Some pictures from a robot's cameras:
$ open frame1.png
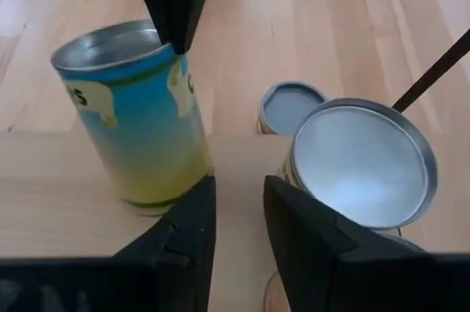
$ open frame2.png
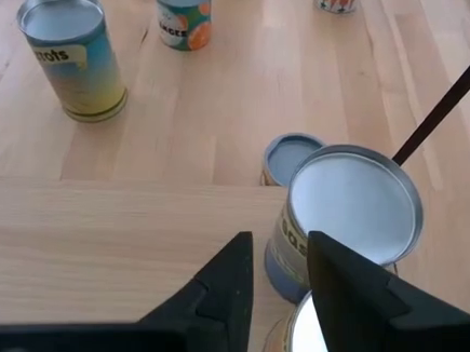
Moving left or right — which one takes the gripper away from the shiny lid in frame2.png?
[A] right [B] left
A
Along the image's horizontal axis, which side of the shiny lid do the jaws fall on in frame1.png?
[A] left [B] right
A
